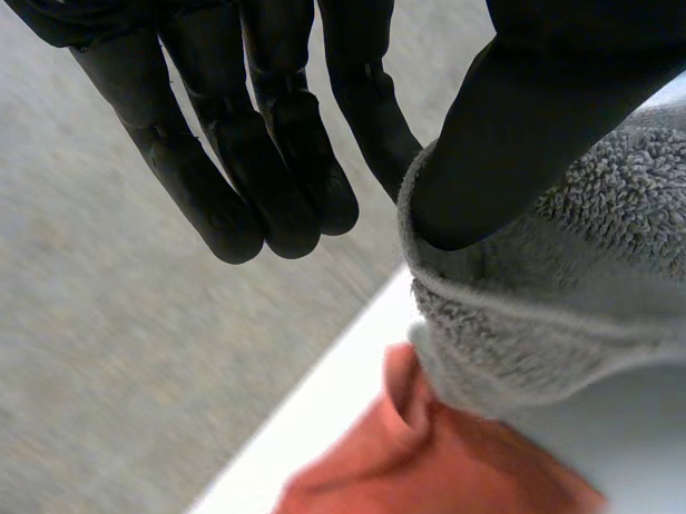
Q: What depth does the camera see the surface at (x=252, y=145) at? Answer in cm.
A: 12.5
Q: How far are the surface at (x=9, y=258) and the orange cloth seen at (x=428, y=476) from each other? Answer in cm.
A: 56.4
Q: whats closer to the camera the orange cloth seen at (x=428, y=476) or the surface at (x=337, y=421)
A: orange cloth seen at (x=428, y=476)
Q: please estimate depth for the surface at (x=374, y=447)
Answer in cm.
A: 35.6
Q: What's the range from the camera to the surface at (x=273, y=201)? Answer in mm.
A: 123
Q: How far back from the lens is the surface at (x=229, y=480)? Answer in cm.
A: 61.5
